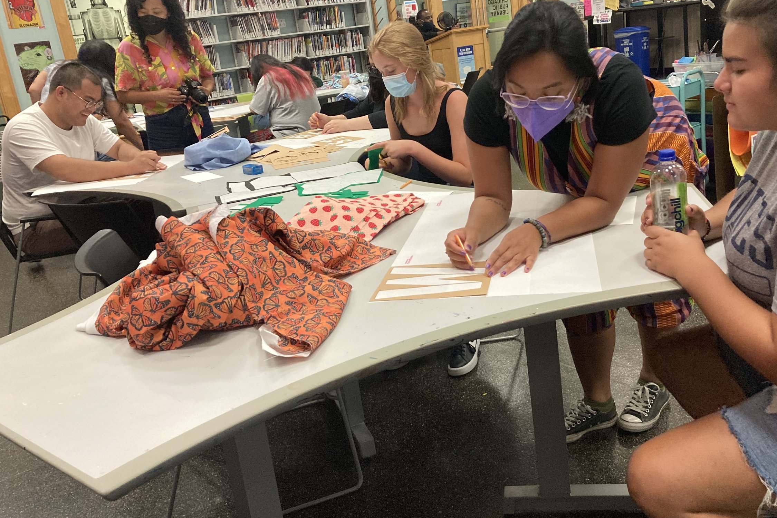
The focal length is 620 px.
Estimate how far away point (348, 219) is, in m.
1.736
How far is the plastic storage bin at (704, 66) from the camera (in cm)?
386.4
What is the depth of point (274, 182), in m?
2.414
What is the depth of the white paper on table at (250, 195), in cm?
224.6
